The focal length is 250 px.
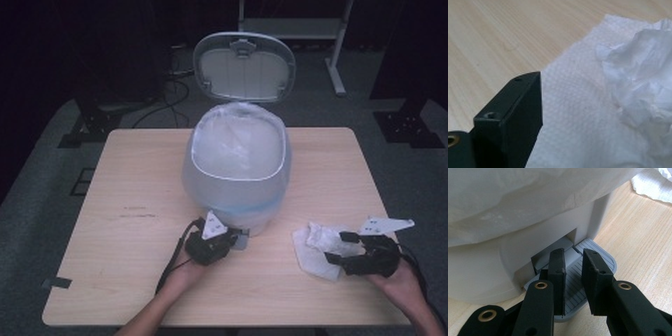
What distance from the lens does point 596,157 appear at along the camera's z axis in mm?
116

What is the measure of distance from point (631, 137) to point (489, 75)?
115 millimetres

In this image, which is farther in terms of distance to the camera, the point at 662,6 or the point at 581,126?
the point at 662,6

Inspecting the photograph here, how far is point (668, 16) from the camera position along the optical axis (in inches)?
7.14

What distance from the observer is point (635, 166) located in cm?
10.3

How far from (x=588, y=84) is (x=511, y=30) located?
0.272 feet

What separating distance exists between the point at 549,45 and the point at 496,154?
12.9 cm

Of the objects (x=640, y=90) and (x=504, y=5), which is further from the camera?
(x=504, y=5)

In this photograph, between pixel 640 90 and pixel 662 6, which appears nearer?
pixel 640 90

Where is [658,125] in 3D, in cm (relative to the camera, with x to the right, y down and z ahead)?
(4.4, 1.8, 10.7)

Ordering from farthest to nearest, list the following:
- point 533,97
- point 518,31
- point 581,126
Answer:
point 518,31
point 581,126
point 533,97

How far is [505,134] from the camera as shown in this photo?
0.070 m

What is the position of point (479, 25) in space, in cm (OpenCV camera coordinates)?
(-6.6, -4.9, 21.5)

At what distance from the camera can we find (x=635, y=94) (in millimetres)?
131

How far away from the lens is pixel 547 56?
0.185 meters

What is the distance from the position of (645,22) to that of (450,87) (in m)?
0.148

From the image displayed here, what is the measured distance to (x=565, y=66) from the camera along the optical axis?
6.83 inches

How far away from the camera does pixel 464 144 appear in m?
0.067

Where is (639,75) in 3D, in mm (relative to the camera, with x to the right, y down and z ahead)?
(46, -5, 140)

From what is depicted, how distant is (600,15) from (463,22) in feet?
0.381

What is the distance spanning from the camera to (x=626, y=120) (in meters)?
0.117

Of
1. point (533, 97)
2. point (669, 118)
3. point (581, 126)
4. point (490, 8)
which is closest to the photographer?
point (533, 97)
